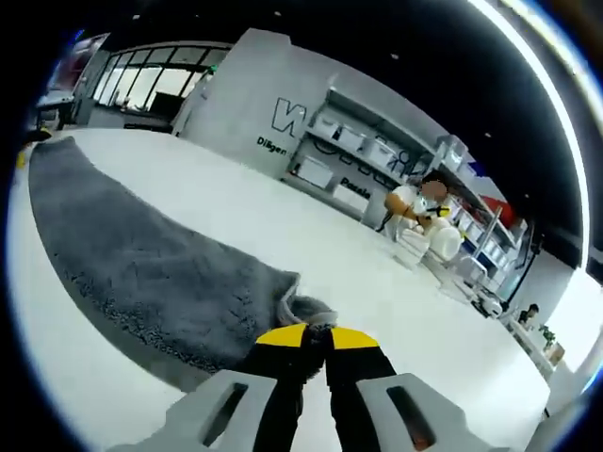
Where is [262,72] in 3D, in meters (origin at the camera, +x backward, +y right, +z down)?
(-2.023, -0.706, -2.281)

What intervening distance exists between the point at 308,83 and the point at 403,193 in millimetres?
2149

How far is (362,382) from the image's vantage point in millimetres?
60

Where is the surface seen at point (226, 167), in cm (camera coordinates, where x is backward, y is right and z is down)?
(-72.3, -35.0, -27.7)

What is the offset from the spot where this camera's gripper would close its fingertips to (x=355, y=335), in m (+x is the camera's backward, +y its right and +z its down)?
(0.032, 0.012, -0.001)

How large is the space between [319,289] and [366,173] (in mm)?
2614

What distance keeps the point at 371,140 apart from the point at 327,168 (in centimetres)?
60.7

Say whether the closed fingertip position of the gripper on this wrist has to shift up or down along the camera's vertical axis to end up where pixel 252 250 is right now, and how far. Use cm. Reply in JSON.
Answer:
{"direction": "up", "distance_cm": 3.3}

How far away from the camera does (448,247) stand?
2.567 ft

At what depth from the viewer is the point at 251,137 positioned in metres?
2.40

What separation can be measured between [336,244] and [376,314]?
255 millimetres

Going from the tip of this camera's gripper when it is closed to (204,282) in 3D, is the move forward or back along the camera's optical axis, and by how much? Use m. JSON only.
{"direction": "forward", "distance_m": 0.036}

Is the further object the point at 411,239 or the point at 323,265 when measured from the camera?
the point at 411,239

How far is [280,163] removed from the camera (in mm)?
2553

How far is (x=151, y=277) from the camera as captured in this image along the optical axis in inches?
5.09

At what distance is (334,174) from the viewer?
8.584 ft

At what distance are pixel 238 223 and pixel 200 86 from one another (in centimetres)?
277.8

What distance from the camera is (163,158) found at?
44.0 centimetres

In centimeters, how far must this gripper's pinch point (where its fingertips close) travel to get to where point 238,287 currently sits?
9.7

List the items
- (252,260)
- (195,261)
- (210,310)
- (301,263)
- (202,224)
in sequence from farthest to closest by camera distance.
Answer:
(301,263)
(202,224)
(252,260)
(195,261)
(210,310)

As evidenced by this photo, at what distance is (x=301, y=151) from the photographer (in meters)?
2.50

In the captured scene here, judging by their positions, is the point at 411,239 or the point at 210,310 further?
the point at 411,239

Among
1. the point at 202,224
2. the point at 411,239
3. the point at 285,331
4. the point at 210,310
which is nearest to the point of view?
the point at 285,331

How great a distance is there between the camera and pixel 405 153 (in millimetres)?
2498

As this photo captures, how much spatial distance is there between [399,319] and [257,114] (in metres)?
2.82

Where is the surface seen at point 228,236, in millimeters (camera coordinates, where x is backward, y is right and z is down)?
(-279, -126, 2)

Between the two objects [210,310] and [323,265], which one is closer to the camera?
[210,310]
